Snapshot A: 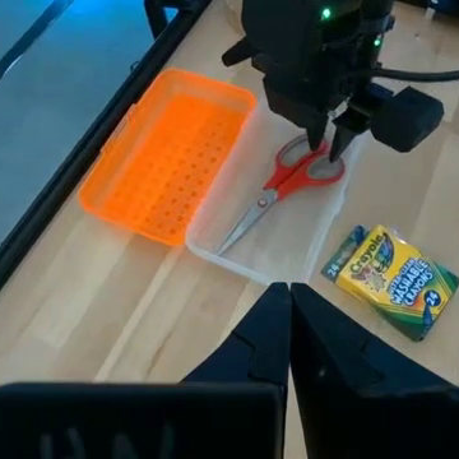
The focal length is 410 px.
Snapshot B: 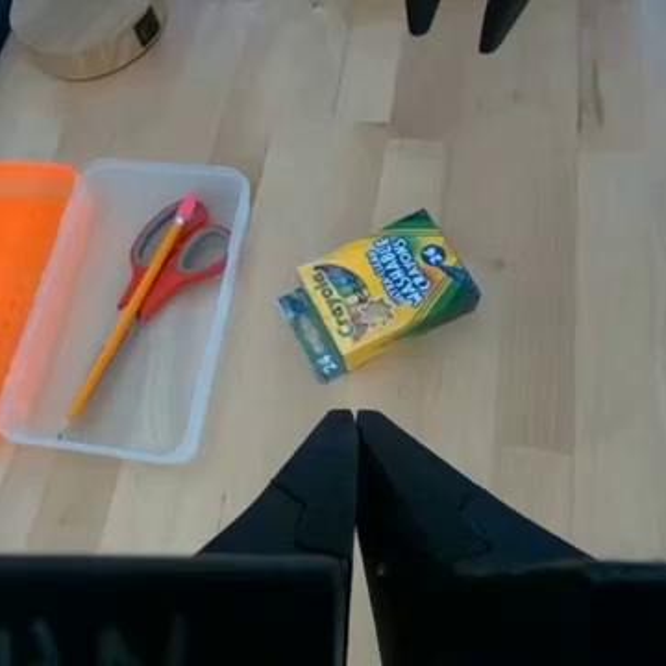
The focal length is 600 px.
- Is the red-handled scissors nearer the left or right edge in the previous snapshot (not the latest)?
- Right
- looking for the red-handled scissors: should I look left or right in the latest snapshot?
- Left
